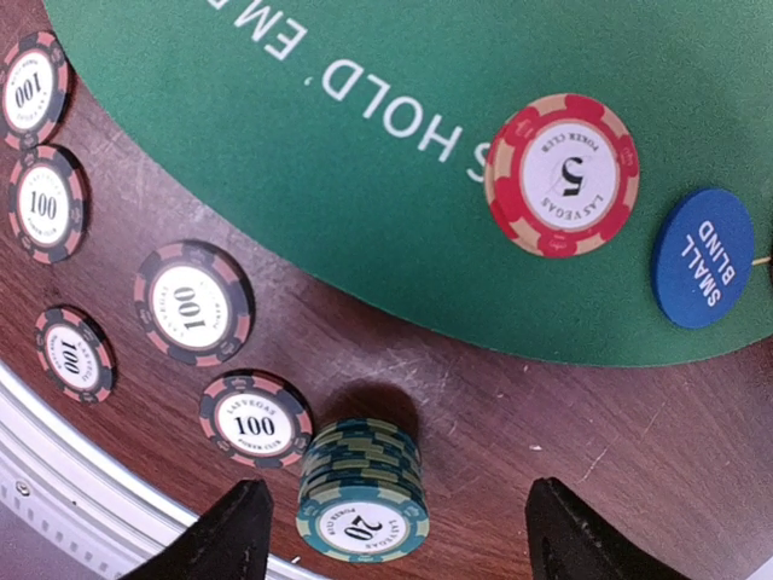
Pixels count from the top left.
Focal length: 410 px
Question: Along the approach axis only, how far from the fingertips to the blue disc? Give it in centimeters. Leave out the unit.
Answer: 4.0

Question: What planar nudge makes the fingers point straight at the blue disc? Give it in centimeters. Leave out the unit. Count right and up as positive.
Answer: +9.9, +5.6

